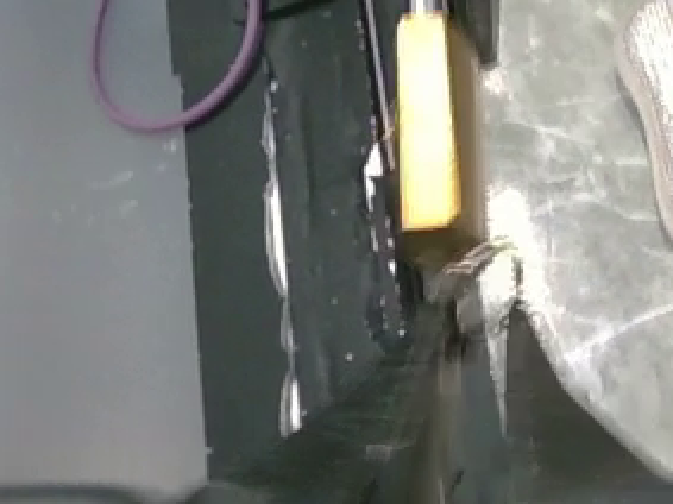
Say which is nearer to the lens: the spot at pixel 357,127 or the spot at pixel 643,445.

the spot at pixel 643,445

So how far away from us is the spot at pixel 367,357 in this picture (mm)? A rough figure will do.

479 millimeters

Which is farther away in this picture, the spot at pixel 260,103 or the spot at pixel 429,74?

the spot at pixel 260,103

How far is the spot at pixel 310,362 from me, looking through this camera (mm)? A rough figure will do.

491 millimeters

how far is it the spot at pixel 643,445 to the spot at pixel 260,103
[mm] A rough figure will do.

291 millimeters

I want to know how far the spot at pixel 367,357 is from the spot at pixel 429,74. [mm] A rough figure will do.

355 millimeters

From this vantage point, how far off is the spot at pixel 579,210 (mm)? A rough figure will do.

452 millimeters

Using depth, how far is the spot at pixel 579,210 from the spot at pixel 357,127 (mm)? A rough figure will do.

137 millimeters

